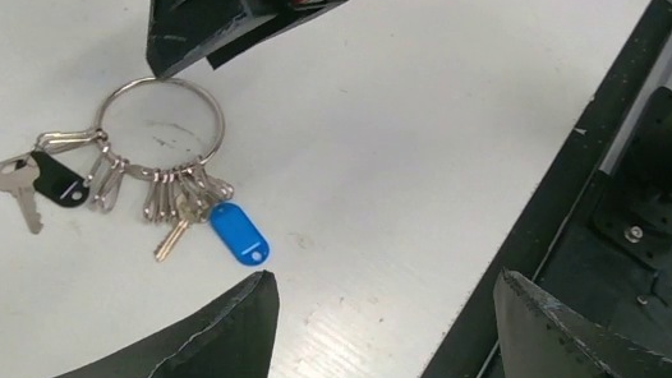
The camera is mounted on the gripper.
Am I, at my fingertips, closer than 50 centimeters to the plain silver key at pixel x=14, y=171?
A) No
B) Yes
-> B) Yes
